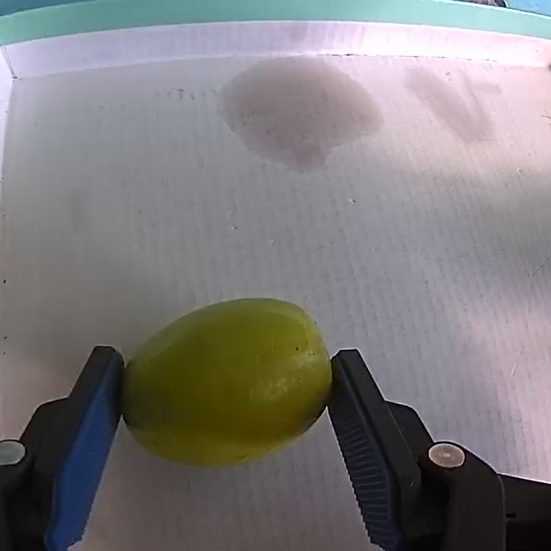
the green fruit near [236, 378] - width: 4.9 centimetres
